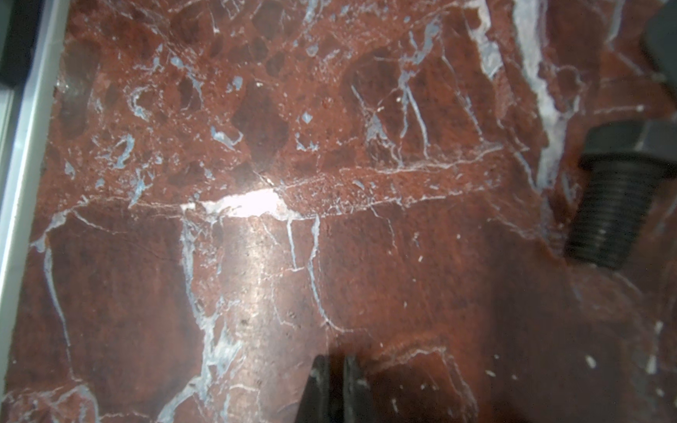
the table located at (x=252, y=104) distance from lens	0.119 metres.
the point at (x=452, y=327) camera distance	0.095 metres.
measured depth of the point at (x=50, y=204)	0.126 metres.
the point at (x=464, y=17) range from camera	0.112 metres.
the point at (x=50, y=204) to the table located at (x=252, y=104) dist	0.112 metres.
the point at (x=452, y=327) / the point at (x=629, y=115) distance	0.097 metres.
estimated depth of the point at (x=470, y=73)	0.108 metres.
